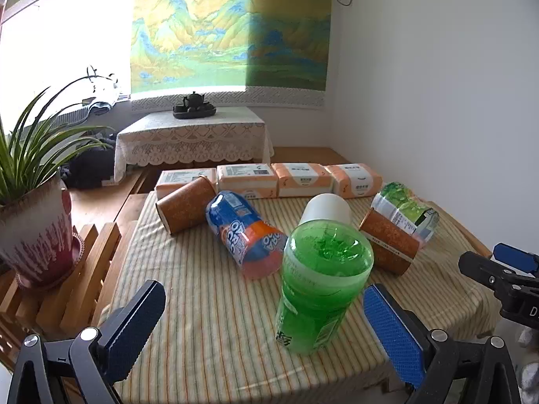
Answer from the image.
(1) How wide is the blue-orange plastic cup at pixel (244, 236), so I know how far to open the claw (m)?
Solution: 0.055 metres
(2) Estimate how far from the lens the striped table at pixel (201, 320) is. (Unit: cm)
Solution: 22.9 centimetres
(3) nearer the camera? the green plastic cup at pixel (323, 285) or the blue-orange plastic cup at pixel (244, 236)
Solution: the green plastic cup
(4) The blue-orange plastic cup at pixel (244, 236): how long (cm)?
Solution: 13.1 centimetres
